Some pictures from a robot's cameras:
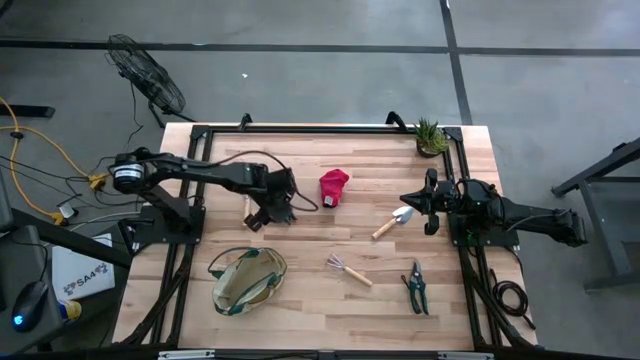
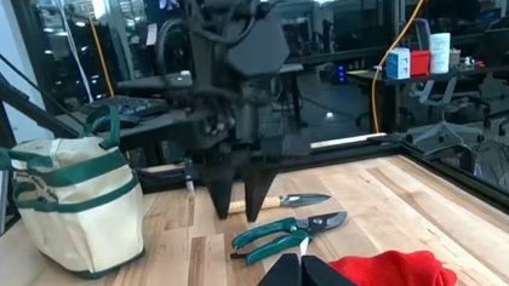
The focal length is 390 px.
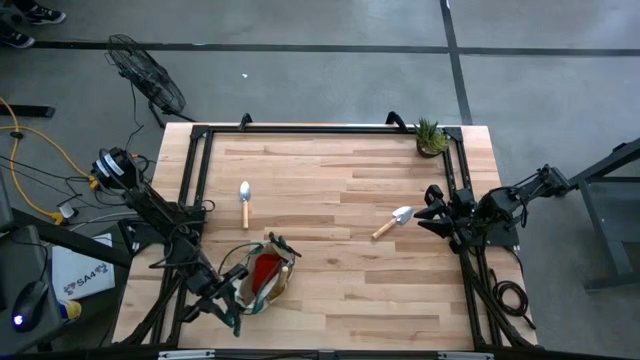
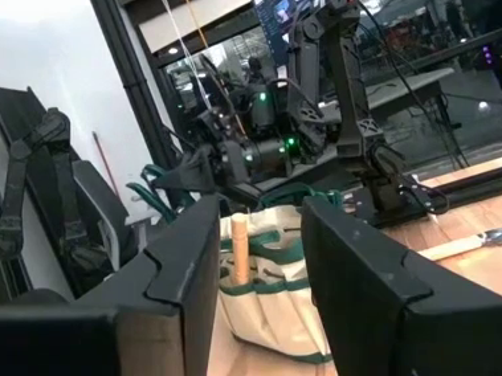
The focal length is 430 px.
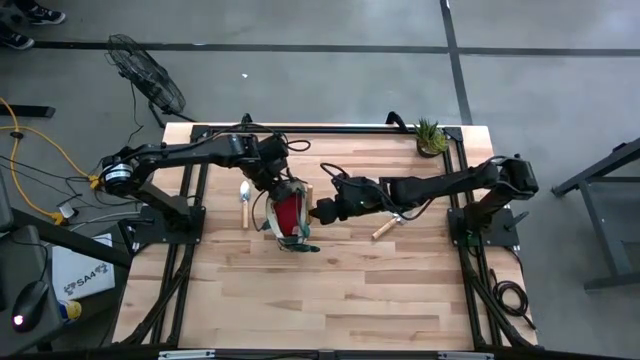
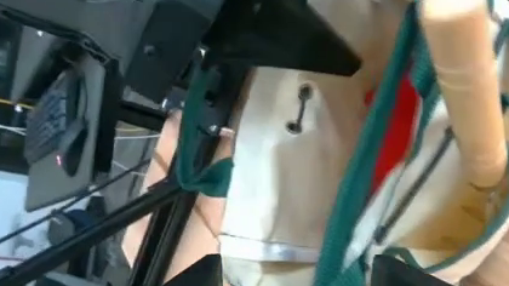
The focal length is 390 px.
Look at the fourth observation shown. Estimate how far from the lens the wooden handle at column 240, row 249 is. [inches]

18.5 inches

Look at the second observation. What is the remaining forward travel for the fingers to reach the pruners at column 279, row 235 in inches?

15.0 inches

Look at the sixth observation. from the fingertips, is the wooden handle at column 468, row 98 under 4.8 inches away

Yes

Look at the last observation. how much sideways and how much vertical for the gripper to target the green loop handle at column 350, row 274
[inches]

Right 1.0 inches; down 1.2 inches

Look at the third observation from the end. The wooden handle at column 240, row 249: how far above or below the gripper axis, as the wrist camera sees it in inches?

Down 8.8 inches

